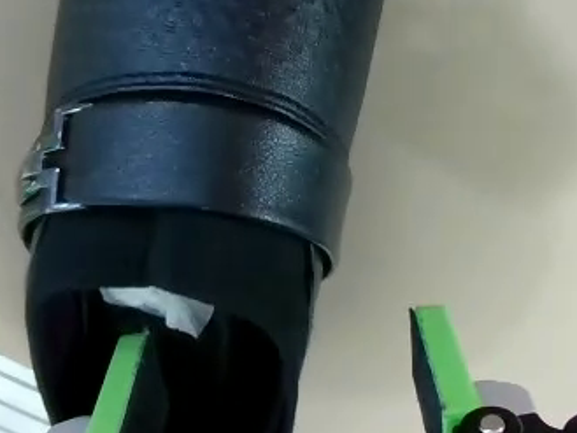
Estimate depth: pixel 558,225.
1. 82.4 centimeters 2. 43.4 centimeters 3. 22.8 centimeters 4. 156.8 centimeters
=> 3
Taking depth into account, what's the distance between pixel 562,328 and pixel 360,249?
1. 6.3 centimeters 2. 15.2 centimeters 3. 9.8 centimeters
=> 3
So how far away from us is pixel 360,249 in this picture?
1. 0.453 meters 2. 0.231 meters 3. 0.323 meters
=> 2
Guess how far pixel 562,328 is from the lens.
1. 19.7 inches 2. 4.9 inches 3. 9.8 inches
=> 3
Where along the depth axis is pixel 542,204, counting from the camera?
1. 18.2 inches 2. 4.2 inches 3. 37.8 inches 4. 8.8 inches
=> 4
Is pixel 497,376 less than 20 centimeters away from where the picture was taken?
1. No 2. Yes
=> 1
